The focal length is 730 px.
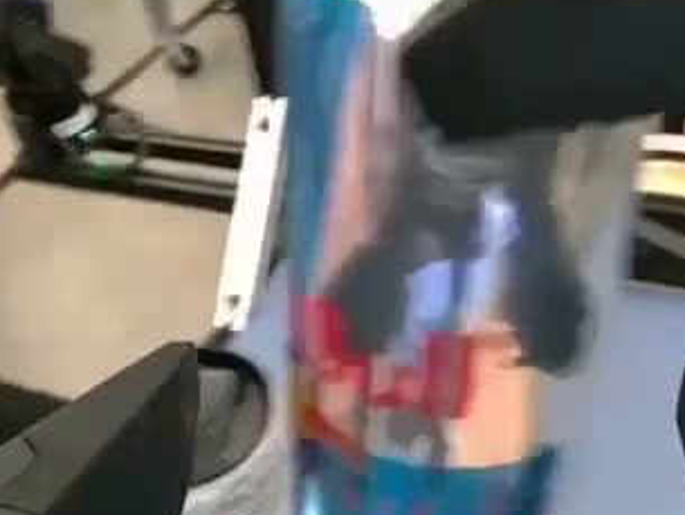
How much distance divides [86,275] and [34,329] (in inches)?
8.11

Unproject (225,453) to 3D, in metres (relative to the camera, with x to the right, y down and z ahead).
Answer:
(-0.034, 0.058, 0.218)

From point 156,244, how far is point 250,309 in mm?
1525

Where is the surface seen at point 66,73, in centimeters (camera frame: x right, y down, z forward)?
(-21.7, -14.5, 59.0)

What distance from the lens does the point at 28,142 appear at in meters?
0.61

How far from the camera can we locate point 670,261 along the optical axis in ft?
1.46

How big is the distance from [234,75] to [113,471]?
248.2 cm

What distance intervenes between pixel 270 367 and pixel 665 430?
22.8cm

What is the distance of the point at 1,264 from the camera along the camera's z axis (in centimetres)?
192.5

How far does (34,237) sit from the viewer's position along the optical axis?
2.01 meters

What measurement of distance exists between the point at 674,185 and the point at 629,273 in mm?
96

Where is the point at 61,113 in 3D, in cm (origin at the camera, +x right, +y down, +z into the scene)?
(-22.6, -11.6, 60.4)

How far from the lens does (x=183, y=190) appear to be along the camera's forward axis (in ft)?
1.97

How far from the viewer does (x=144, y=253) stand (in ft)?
6.27

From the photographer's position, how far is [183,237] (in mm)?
1953

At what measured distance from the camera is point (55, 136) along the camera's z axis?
0.61 m

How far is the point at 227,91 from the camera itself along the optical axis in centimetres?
236.3
